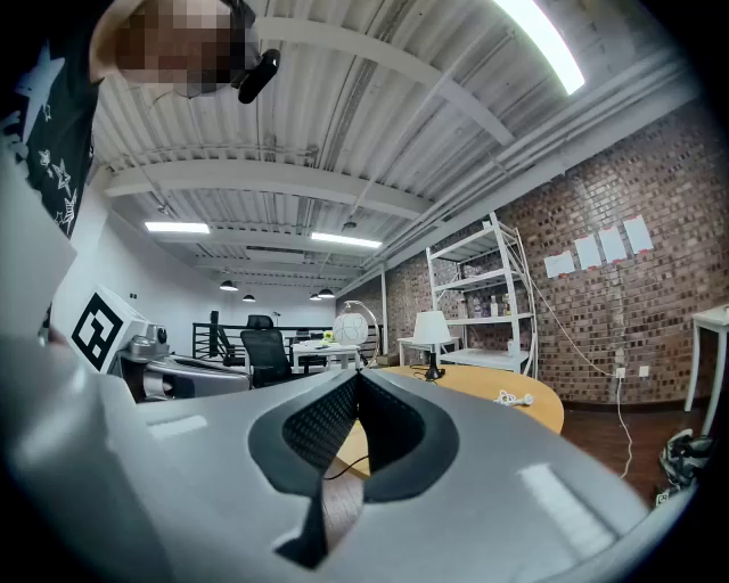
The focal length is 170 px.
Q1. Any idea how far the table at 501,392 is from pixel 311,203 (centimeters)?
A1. Just about 291.6 centimeters.

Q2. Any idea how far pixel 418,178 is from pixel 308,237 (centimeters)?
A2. Just about 234.7 centimeters.

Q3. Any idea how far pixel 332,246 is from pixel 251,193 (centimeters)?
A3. Just about 185.9 centimeters.

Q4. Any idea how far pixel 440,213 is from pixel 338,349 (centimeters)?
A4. Just about 225.2 centimeters.

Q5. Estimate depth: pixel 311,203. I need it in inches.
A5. The depth is 96.5 inches.

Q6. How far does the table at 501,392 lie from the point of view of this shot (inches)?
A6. 17.3 inches, roughly.

